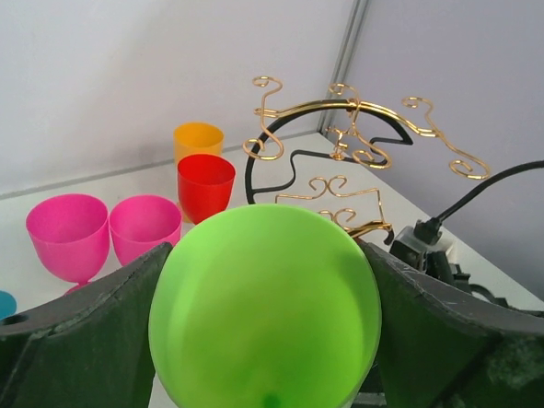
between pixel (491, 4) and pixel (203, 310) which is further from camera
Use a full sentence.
In this photo, of pixel (491, 4) and pixel (203, 310), the more distant one is pixel (491, 4).
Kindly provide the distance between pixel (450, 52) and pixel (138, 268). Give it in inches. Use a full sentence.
distance from pixel (450, 52) to pixel (138, 268) is roughly 32.6 inches
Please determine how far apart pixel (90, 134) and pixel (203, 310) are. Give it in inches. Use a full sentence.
Between pixel (90, 134) and pixel (203, 310), the distance is 25.7 inches.
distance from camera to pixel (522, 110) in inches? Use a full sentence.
Seen from the camera, pixel (522, 110) lies at a depth of 26.4 inches.
